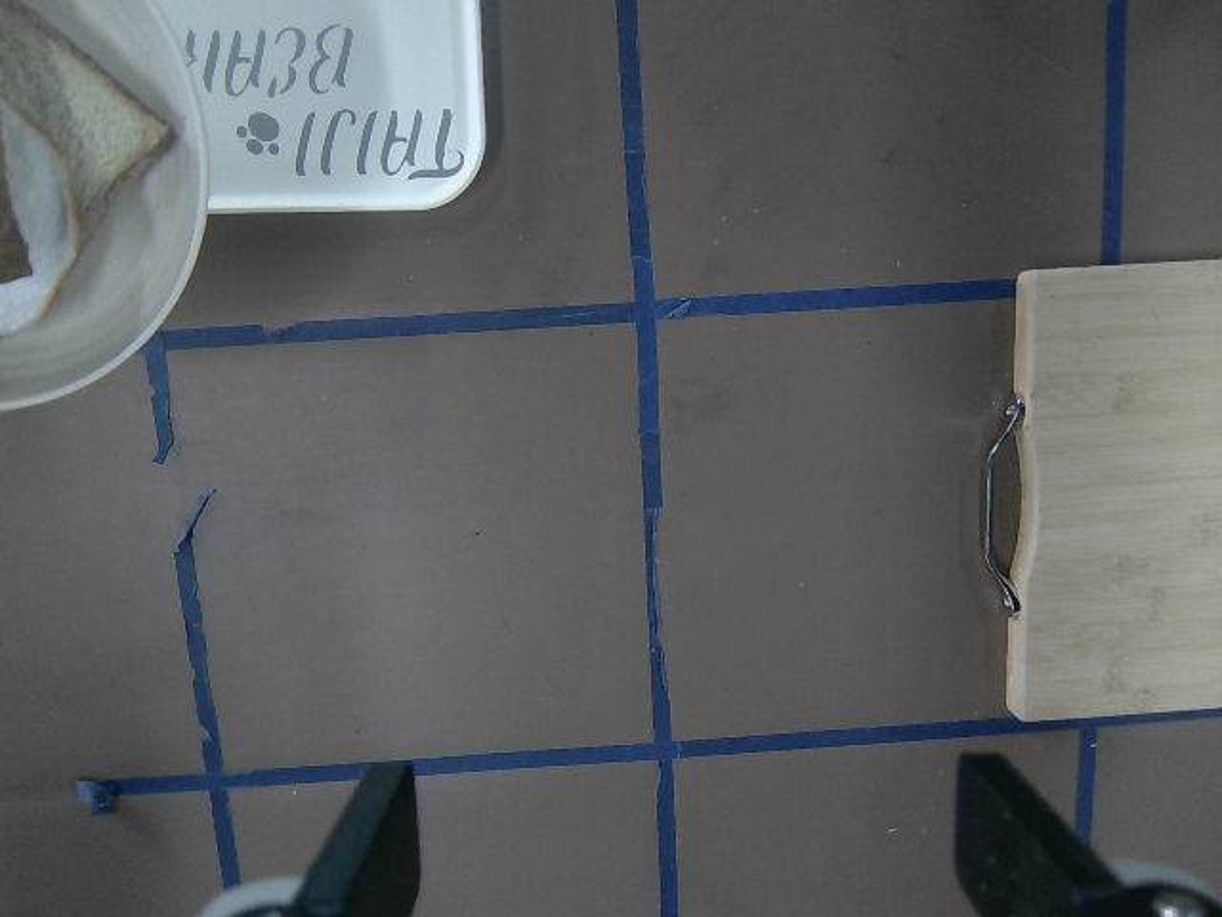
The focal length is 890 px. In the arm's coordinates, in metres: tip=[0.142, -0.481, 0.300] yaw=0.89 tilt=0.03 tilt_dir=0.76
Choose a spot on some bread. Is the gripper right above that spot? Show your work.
Bread: at (107, 138)
Going straight down, the gripper lands at: (620, 504)
Offset right in the image ≈ -0.186 m
Offset up in the image ≈ 0.158 m
Image right, in the arm's axes = (cos(yaw), sin(yaw)) = (cos(0.89), sin(0.89)) = (0.629, 0.777)
Image up, in the arm's axes = (-sin(yaw), cos(yaw)) = (-0.777, 0.629)
Move = offset right × image right + offset up × image up = -0.186 × (0.629, 0.777) + 0.158 × (-0.777, 0.629) = (-0.240, -0.045) m
Target = tip + move = (0.142, -0.481) + (-0.240, -0.045) = (-0.098, -0.526) m
Distance to move = √((-0.240)² + (-0.045)²) = 0.244 m
Lined up (within 0.02 m)? 0.244 ≥ 0.02, so no
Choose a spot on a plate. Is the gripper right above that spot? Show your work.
Plate: at (121, 291)
Going straight down, the gripper lands at: (620, 504)
Offset right in the image ≈ -0.187 m
Offset up in the image ≈ 0.104 m
Image right, in the arm's axes = (cos(yaw), sin(yaw)) = (cos(0.89), sin(0.89)) = (0.629, 0.777)
Image up, in the arm's axes = (-sin(yaw), cos(yaw)) = (-0.777, 0.629)
Move = offset right × image right + offset up × image up = -0.187 × (0.629, 0.777) + 0.104 × (-0.777, 0.629) = (-0.198, -0.080) m
Target = tip + move = (0.142, -0.481) + (-0.198, -0.080) = (-0.056, -0.561) m
Distance to move = √((-0.198)² + (-0.080)²) = 0.214 m
Lined up (within 0.02 m)? 0.214 ≥ 0.02, so no
